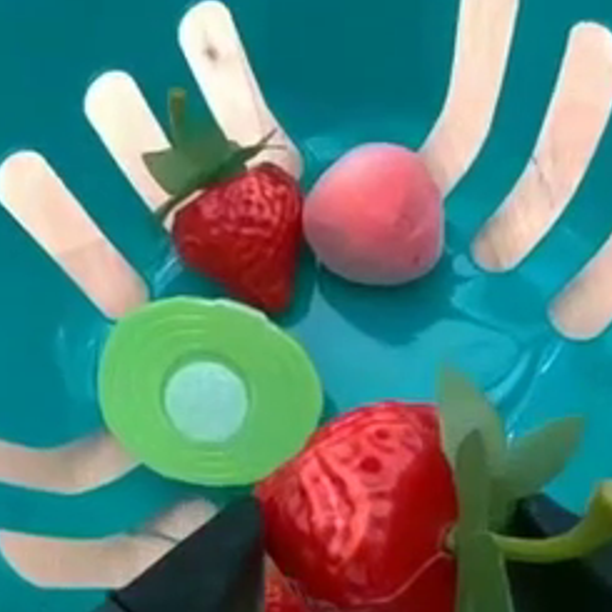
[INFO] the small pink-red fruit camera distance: 18.4 centimetres
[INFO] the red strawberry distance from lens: 9.4 centimetres
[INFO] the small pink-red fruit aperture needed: 3.2 centimetres
